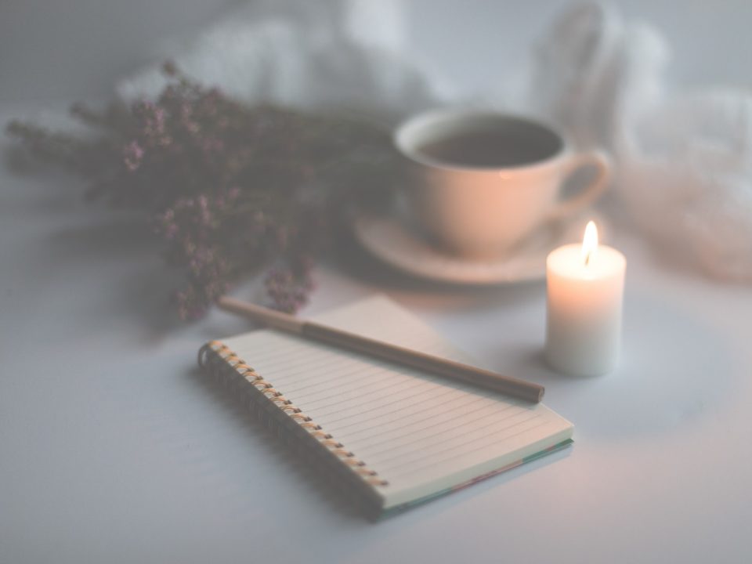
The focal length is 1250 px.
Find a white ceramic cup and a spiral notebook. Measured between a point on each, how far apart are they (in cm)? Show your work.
White ceramic cup: pixel (491, 186), depth ≈ 67.2 cm
Spiral notebook: pixel (381, 409), depth ≈ 57.7 cm
Offset across the image ≈ 12.6 cm
Depth offset = 67.2 − 57.7 = 9.5 cm
Straight-line distance = √(offset across the image² + depth offset²) = √(12.6² + 9.5²) = 15.8 cm
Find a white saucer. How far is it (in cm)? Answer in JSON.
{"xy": [460, 269], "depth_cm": 69.3}
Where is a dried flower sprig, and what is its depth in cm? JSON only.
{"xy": [224, 182], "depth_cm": 68.9}
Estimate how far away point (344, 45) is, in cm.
82.5
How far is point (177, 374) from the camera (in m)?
0.621
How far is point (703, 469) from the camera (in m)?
0.556
